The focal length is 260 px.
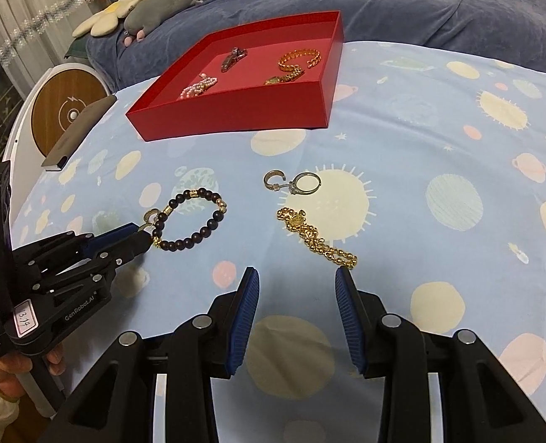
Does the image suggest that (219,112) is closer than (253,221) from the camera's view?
No

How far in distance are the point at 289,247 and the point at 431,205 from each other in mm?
103

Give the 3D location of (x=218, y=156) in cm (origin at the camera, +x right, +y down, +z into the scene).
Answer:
(-5.3, -6.1, 23.7)

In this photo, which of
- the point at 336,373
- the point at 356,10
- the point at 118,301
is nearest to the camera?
the point at 336,373

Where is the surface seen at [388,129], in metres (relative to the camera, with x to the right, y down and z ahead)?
(0.099, -0.080, 0.196)

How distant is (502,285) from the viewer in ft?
0.359

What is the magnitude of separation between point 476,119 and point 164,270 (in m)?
0.310

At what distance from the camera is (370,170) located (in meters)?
0.182

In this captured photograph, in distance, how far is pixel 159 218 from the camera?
0.213 m

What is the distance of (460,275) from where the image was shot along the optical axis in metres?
0.124

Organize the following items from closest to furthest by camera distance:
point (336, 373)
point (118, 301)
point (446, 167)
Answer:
point (336, 373) < point (446, 167) < point (118, 301)

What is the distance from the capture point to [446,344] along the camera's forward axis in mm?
64

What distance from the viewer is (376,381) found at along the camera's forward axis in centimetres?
11.2

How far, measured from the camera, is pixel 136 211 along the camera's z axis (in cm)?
23.4

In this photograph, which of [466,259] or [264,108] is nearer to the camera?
[466,259]

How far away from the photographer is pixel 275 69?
0.305 meters

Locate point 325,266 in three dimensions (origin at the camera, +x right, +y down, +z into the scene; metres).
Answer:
(0.032, 0.028, 0.156)

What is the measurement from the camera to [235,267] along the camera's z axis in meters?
0.173

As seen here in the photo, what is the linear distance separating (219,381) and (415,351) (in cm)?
12.2

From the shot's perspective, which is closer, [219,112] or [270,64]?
[219,112]

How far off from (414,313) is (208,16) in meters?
1.027

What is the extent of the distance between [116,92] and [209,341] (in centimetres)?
67.3

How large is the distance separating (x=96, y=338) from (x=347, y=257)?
0.726ft
